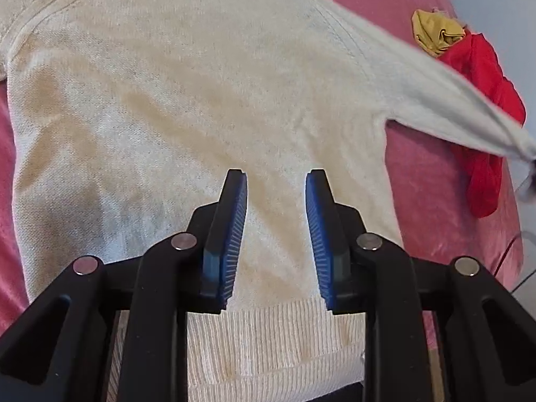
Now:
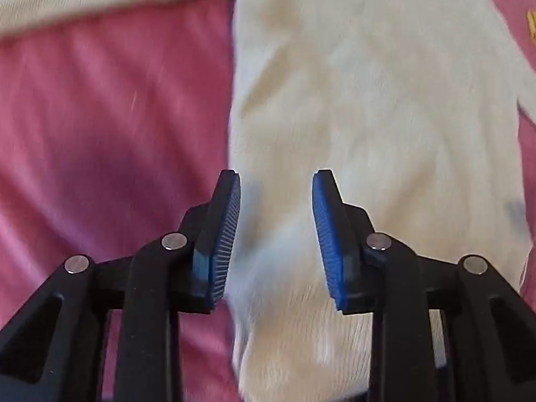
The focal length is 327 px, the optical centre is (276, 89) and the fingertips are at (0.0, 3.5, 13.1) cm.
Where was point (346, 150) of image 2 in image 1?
[119, 213]
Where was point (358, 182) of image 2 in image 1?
[130, 246]
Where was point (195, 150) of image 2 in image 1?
out of view
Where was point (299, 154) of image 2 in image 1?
[73, 220]
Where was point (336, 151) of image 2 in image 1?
[108, 215]
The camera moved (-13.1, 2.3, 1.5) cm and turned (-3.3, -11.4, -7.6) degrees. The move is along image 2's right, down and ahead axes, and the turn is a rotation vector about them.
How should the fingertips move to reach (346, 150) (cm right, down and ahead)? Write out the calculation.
Same point in image 1: (119, 213)
Lens distortion: too large to triangulate
Estimated depth ≈ 21.5 cm
Right of the camera ≈ 4.8 cm
Down from the camera ≈ 4.1 cm
Offset = (right, down, depth) − fingertips = (4.8, 4.1, 21.5) − (0.0, 3.5, 13.1) = (4.8, 0.6, 8.4) cm
Between the fingers? no
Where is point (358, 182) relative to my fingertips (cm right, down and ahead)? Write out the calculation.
Same point in image 1: (130, 246)
Lens distortion: too large to triangulate
Estimated depth ≈ 21.2 cm
Right of the camera ≈ 5.6 cm
Down from the camera ≈ 6.4 cm
Offset = (right, down, depth) − fingertips = (5.6, 6.4, 21.2) − (0.0, 3.5, 13.1) = (5.6, 2.9, 8.1) cm
Between the fingers? no
